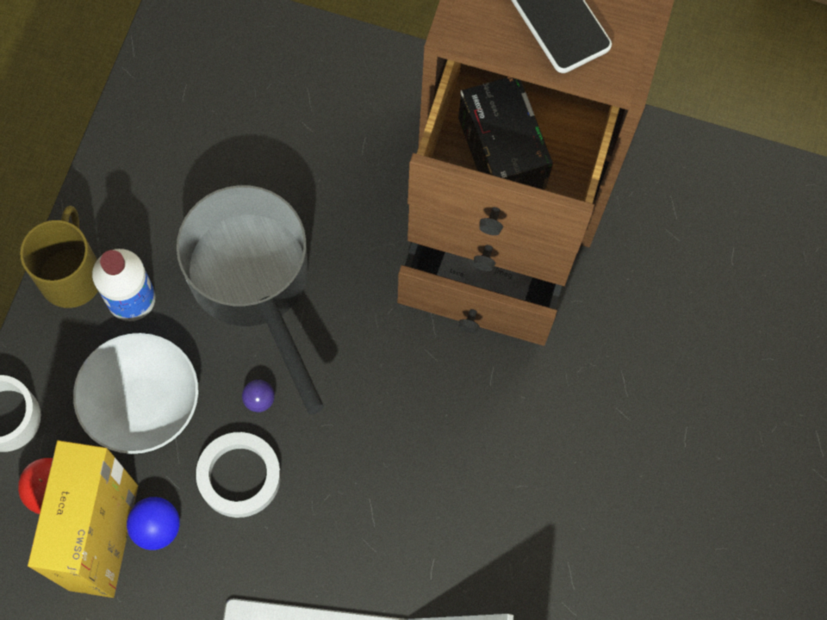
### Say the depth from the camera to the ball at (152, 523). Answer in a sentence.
From the lens, the ball at (152, 523) is about 1.79m away.

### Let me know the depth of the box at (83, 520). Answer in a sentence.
From the viewpoint of this photo, the box at (83, 520) is 1.63m away.

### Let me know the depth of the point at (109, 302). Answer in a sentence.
Seen from the camera, the point at (109, 302) lies at a depth of 1.88m.

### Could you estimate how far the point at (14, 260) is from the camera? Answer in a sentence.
Looking through the camera, the point at (14, 260) is about 2.84m away.

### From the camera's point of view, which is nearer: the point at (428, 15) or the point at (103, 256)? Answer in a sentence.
Checking the point at (428, 15) against the point at (103, 256), the one with less depth is the point at (103, 256).

